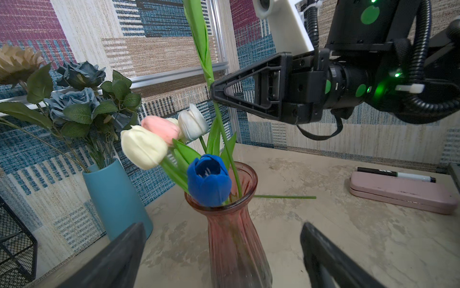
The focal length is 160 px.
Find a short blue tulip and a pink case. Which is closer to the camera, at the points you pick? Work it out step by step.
Short blue tulip: at (209, 179), depth ≈ 10.6 cm
Pink case: at (398, 191), depth ≈ 36.5 cm
Comparison: 10.6 < 36.5
Closer to the camera: short blue tulip
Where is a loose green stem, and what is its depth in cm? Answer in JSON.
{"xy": [283, 197], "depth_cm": 46.1}
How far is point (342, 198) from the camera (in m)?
0.418
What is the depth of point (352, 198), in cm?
41.0
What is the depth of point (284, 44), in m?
0.179
